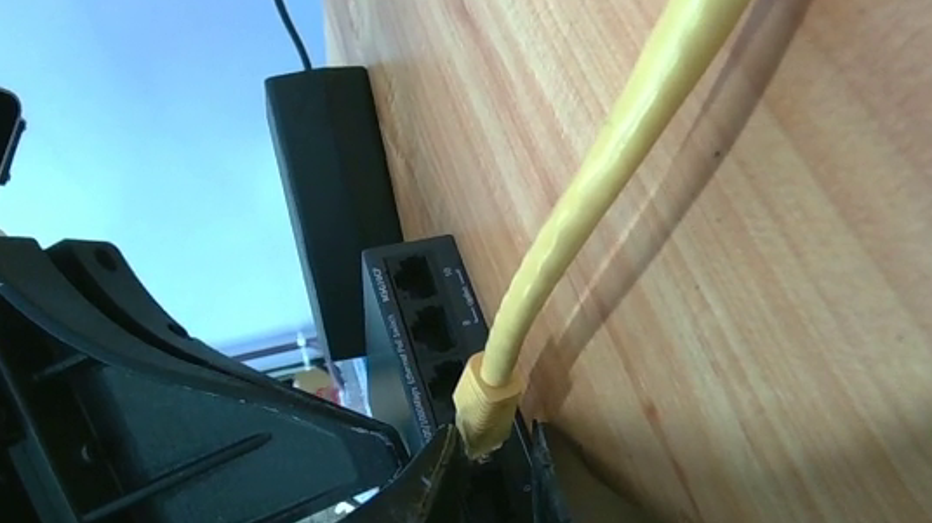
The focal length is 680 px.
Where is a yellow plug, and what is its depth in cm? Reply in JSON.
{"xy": [485, 407], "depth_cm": 13.4}
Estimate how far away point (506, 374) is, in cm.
12.7
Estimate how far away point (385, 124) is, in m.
0.241
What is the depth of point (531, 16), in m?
0.109
